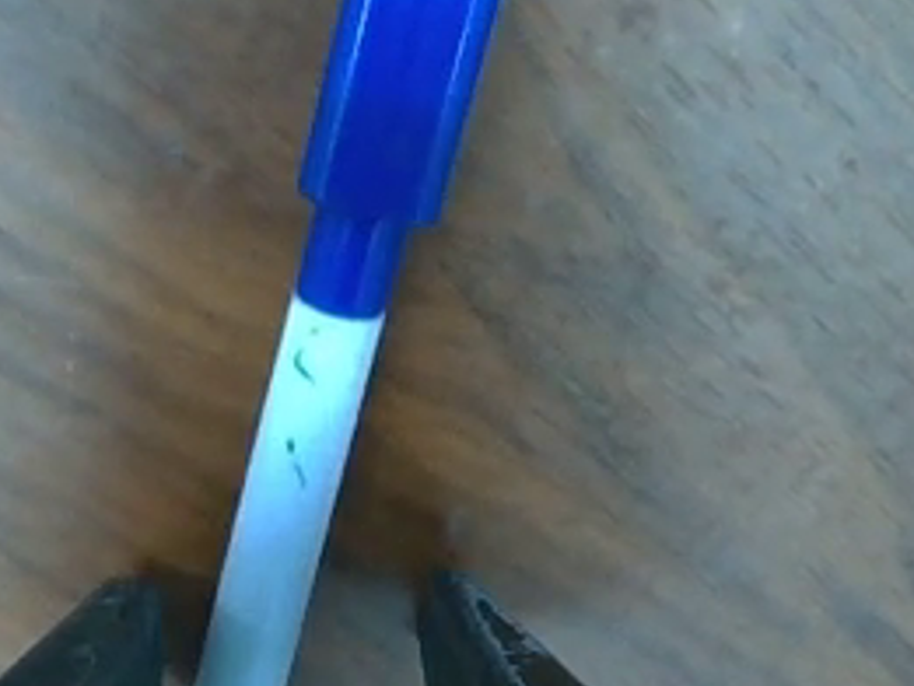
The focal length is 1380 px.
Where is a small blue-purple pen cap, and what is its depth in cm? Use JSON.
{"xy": [418, 15], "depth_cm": 11.4}
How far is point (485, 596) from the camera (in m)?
0.147
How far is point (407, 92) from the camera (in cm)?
11.6
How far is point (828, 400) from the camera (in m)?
0.140
